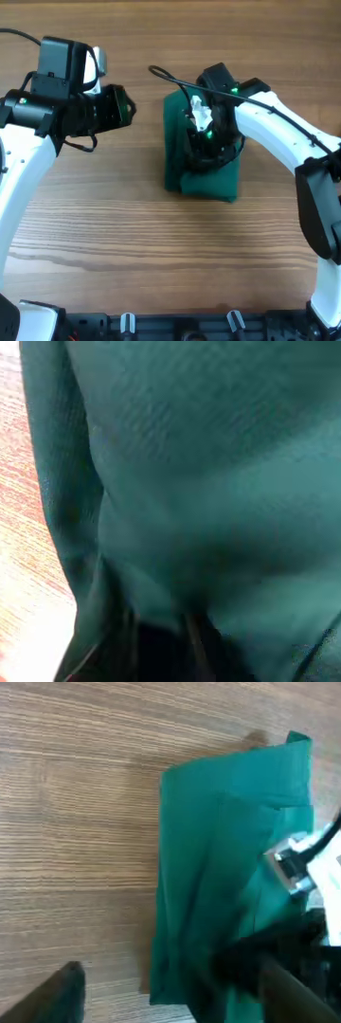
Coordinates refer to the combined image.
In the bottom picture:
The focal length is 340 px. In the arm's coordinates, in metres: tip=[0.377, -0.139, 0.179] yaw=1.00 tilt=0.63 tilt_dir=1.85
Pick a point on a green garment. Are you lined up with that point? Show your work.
Green garment: pixel (221, 879)
Spot straight below the gripper: (69, 901)
Offset right in the picture ≈ 0.118 m
Offset up in the picture ≈ 0.019 m
Picture right, in the arm's axes = (cos(yaw), sin(yaw)) = (cos(1.00), sin(1.00)) = (0.540, 0.841)
Picture up, in the arm's axes = (-sin(yaw), cos(yaw)) = (-0.841, 0.540)
Move = offset right × picture right + offset up × picture up = 0.118 × (0.540, 0.841) + 0.019 × (-0.841, 0.540) = (0.048, 0.109) m
New position = tip + move = (0.377, -0.139) + (0.048, 0.109) = (0.425, -0.030) m
Distance to move = √(0.048² + 0.109²) = 0.119 m
Lined up (within 0.02 m)? 0.119 ≥ 0.02, so no
